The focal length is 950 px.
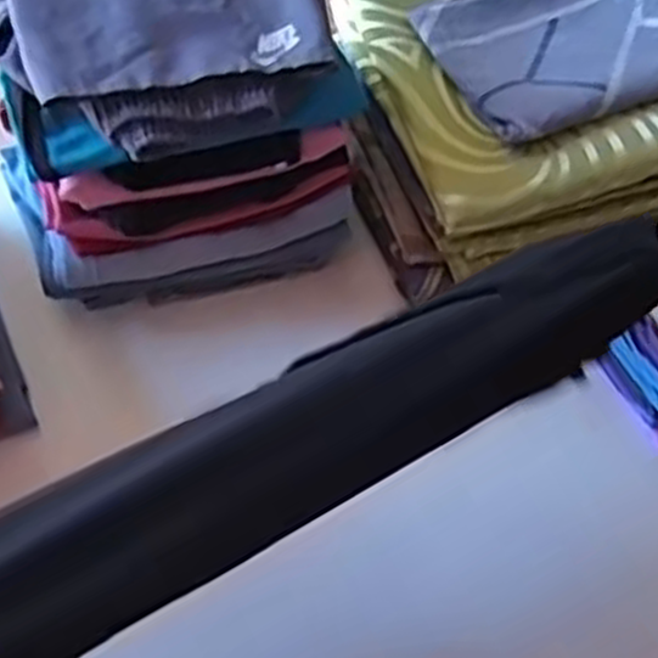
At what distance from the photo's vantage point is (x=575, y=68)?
73.0cm

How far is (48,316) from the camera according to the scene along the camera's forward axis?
29.21 inches

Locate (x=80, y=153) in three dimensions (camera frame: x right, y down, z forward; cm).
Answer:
(-16.3, -11.5, 63.3)

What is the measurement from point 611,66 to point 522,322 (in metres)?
0.34

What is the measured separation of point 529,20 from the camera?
30.48 inches

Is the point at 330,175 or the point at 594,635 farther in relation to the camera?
the point at 594,635

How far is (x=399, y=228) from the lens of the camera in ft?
2.49

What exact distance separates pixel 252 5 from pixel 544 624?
1.872 feet

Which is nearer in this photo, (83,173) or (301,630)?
(83,173)

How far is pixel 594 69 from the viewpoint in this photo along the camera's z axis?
2.383 feet

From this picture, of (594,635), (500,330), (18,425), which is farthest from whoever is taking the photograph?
(594,635)

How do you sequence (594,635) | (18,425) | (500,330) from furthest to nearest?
(594,635)
(18,425)
(500,330)

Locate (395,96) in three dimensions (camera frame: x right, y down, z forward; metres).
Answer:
(0.053, -0.181, 0.739)

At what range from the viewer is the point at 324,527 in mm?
892

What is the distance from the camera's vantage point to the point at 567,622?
82.9cm

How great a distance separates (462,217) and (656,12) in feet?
0.88

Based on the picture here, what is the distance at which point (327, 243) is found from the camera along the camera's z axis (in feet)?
2.47

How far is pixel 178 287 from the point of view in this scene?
762 mm

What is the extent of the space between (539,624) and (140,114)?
55.2cm

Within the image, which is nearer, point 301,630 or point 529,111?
point 529,111

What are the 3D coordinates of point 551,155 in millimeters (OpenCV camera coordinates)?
(166, -130, 702)

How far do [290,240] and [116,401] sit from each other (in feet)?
0.59

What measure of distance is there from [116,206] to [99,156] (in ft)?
0.15
